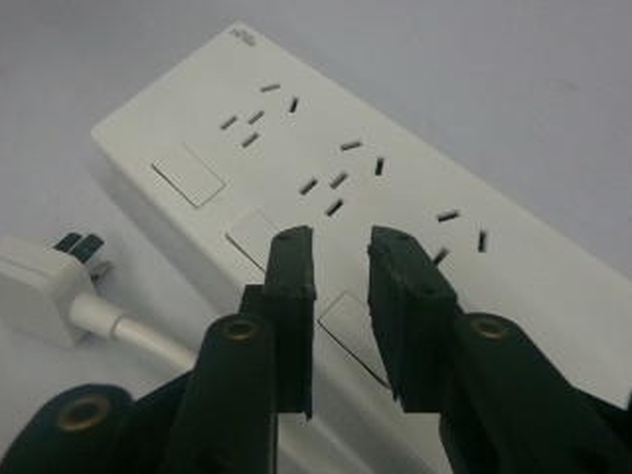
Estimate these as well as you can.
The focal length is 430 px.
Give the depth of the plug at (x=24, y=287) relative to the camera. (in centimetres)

13.6 centimetres

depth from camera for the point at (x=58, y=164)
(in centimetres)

19.4 centimetres

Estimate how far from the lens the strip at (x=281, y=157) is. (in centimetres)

16.0 centimetres

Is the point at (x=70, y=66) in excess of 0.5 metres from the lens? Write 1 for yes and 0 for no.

0

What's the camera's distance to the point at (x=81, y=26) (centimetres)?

23.3 centimetres

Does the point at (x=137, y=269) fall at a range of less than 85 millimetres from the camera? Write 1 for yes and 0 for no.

0

